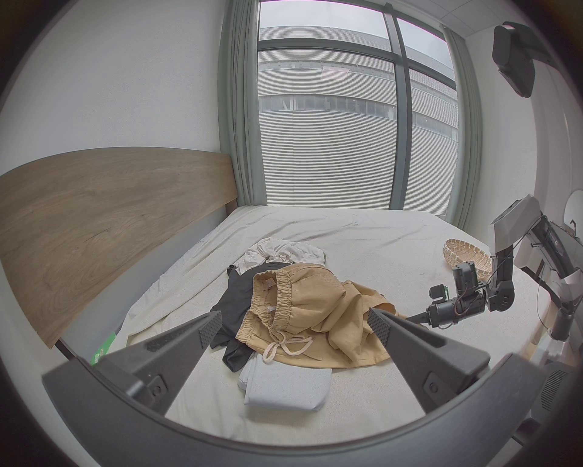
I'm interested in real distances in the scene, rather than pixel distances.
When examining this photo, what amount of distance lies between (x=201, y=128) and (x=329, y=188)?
117.1 cm

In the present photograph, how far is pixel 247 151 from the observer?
118.7 centimetres

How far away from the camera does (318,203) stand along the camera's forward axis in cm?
149.3

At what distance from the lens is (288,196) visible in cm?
148.1

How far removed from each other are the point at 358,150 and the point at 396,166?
17.21 inches

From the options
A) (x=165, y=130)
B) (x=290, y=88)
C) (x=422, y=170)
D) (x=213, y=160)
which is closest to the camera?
(x=165, y=130)

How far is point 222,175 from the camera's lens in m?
1.087

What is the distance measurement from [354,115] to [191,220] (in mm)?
1553

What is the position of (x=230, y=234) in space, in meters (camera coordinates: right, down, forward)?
(-0.329, 0.006, 0.829)

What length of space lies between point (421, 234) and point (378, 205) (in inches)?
28.71

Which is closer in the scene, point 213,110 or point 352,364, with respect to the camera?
point 352,364

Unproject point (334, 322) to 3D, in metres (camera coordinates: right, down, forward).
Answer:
(0.094, 0.194, 0.311)

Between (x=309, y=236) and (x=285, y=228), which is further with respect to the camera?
(x=285, y=228)

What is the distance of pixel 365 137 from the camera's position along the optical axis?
124.6 cm

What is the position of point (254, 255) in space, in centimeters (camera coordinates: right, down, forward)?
(-13.3, 7.8, 56.4)

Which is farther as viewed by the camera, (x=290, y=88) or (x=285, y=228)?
(x=290, y=88)

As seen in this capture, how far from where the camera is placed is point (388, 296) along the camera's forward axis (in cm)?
43.0

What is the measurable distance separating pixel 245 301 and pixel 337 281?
0.772 ft

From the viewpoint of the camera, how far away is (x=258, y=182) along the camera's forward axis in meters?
1.326

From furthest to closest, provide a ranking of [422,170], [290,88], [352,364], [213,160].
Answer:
[422,170]
[290,88]
[213,160]
[352,364]

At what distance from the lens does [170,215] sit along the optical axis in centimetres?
58.2

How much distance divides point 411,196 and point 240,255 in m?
1.674

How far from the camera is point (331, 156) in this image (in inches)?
52.41
